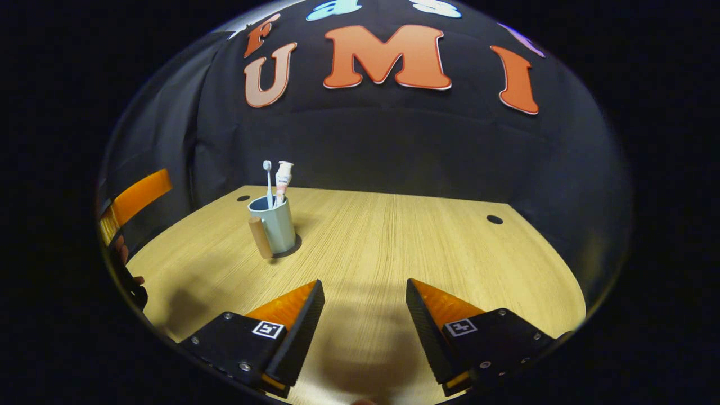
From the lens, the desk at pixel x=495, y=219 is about 46 centimetres away.
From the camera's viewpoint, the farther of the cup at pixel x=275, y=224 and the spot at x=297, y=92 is the spot at x=297, y=92.
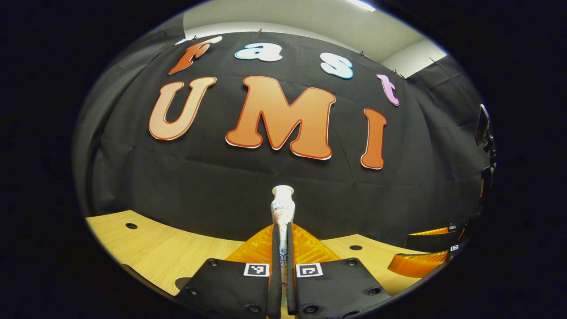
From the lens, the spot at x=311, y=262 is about 6 centimetres away.
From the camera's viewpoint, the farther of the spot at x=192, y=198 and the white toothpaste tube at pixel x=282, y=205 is the spot at x=192, y=198.
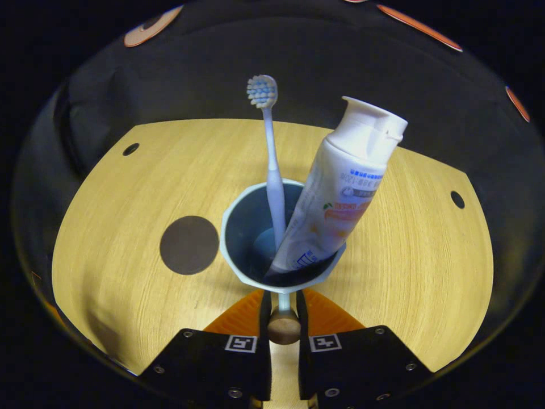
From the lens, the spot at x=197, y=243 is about 24 centimetres away.
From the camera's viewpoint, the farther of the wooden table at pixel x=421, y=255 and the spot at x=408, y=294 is the wooden table at pixel x=421, y=255.
